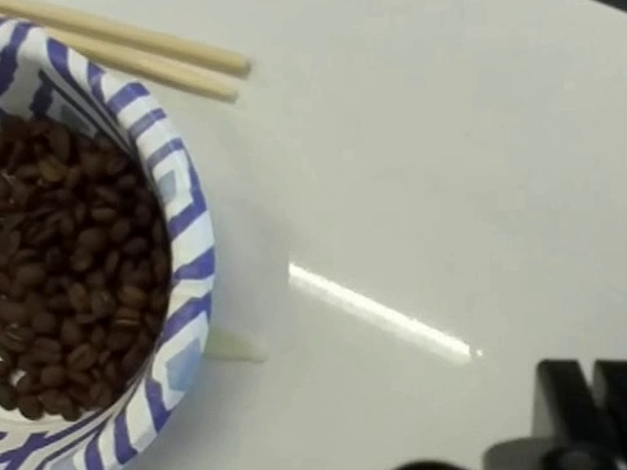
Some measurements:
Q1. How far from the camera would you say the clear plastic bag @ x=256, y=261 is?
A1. I can't answer that: there isn't a clear plastic bag in the photo.

Q2. tabletop visible? Return a boolean.
A2. true

